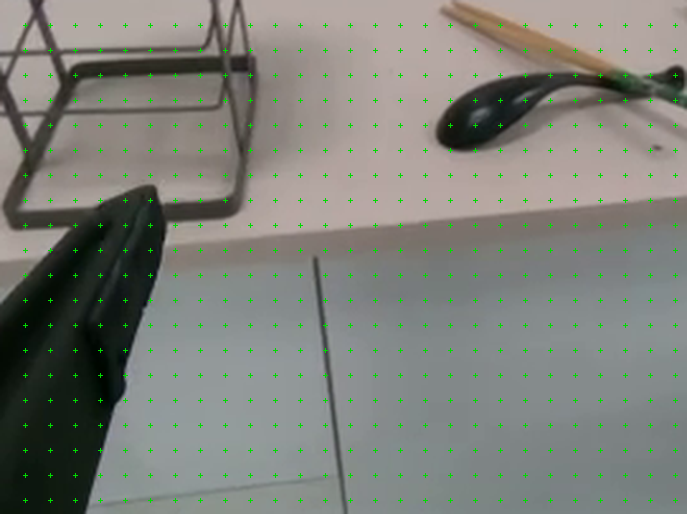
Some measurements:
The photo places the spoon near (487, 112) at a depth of 45.3 cm.
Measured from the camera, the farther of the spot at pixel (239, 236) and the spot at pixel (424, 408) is the spot at pixel (424, 408).
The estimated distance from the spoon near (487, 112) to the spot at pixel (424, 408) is 19.7 cm.
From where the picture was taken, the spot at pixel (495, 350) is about 50.0 cm away.
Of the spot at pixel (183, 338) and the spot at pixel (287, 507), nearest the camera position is the spot at pixel (183, 338).
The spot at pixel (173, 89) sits 52.1 cm from the camera.
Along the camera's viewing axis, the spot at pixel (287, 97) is 51.5 cm out.
